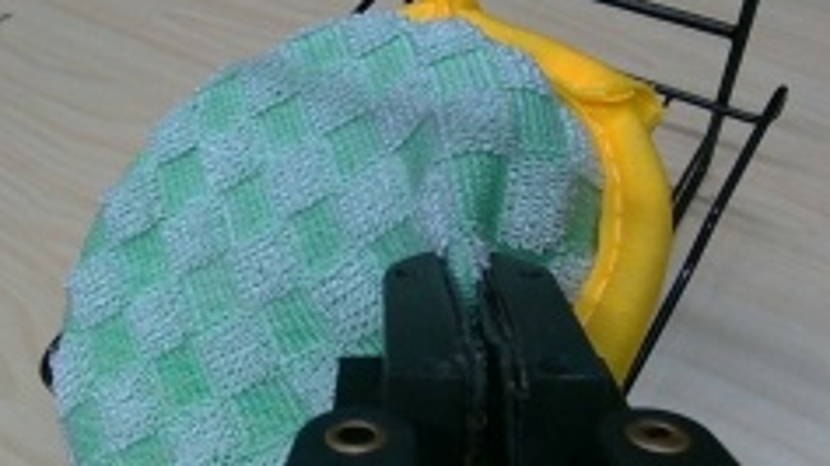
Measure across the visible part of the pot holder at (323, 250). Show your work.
Real span ≈ 12.3 cm
Edge pixels: (70, 451), (636, 81)
Span in the image = √((636 - 70)² + (451 - 81)²) = 676 px
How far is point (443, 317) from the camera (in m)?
0.088
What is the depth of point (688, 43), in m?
0.313
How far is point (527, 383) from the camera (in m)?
0.075
